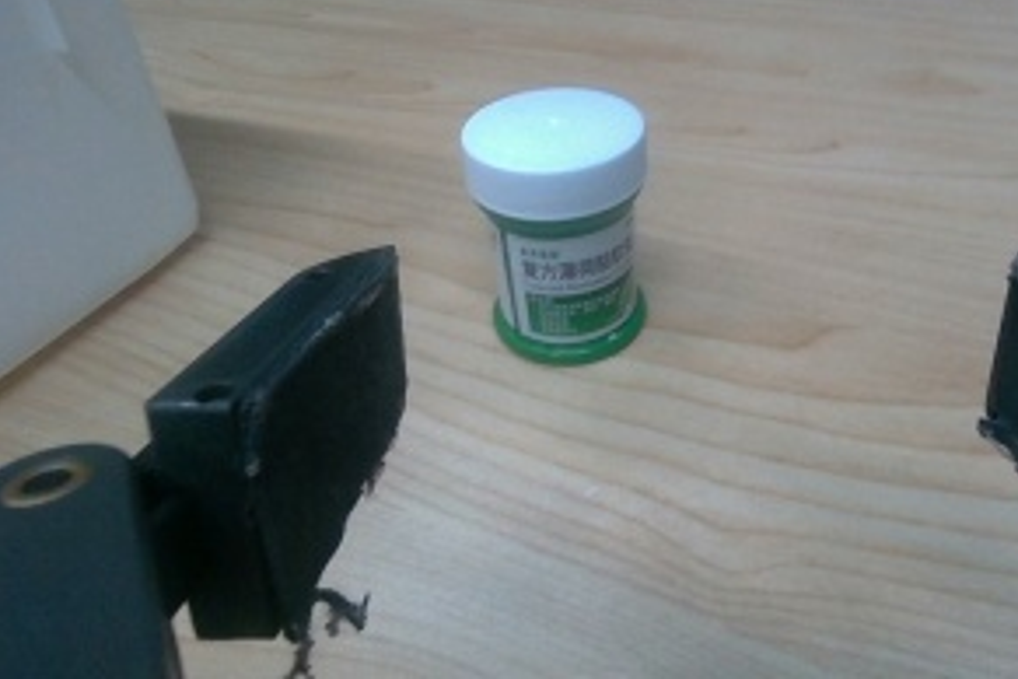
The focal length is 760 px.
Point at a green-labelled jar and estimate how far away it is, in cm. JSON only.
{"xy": [554, 141], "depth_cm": 16.2}
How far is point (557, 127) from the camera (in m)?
0.17
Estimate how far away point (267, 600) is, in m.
0.07
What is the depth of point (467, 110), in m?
0.30
